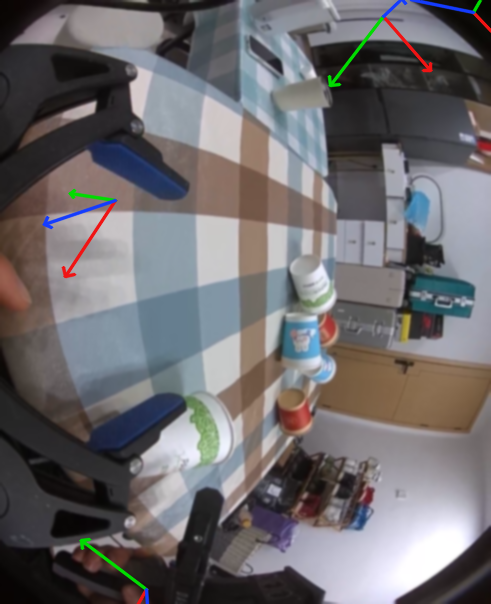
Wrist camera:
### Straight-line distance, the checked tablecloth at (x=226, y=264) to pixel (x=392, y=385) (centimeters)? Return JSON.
{"estimate_cm": 263.9}

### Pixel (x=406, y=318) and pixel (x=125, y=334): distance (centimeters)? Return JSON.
{"estimate_cm": 199.6}

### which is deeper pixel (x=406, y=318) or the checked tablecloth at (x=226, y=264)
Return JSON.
{"estimate": "pixel (x=406, y=318)"}

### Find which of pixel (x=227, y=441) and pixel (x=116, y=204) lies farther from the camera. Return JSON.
{"estimate": "pixel (x=227, y=441)"}

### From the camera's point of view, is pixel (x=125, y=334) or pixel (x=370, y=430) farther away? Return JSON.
{"estimate": "pixel (x=370, y=430)"}

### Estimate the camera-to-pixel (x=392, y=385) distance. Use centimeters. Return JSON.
{"estimate_cm": 210.8}

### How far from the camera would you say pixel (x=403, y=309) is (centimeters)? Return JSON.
{"estimate_cm": 162.7}

